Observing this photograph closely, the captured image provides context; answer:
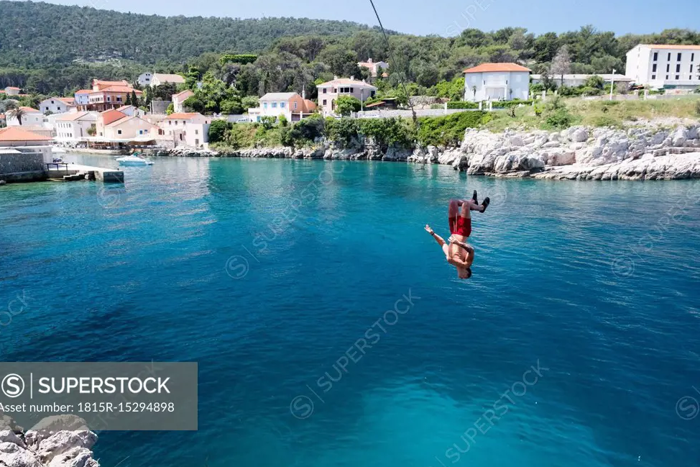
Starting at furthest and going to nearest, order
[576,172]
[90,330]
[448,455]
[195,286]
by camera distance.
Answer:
[576,172] > [195,286] > [90,330] > [448,455]

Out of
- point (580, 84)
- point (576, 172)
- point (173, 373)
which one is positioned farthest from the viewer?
point (580, 84)

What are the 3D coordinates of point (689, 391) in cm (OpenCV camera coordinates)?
(882, 411, 1263)

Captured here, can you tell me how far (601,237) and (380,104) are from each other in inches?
2231

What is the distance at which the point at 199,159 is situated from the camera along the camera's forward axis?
75.3 metres

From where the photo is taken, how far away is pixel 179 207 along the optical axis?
1425 inches

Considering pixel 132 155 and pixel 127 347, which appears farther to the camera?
pixel 132 155

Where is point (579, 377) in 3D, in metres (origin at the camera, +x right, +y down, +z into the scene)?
(6.28, 3.92, 13.31)

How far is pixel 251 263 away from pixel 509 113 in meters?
48.3

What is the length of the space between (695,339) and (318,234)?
18712mm

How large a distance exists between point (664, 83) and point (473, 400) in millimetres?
81400

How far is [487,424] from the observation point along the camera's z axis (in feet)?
38.1

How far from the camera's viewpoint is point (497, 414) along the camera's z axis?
12.0 m

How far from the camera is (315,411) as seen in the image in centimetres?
1206

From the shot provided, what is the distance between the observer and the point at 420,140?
65838 mm

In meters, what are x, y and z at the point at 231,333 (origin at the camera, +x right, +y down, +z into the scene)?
(-3.85, 3.25, 15.96)

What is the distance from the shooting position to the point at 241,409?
12106 mm

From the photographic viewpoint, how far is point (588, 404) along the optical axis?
12.2 metres

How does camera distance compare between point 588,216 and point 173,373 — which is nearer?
point 173,373

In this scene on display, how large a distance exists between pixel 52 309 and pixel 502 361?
1564 centimetres

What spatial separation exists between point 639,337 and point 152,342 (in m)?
15.3

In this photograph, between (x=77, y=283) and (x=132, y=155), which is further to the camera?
(x=132, y=155)

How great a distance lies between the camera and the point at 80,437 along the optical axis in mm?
9773
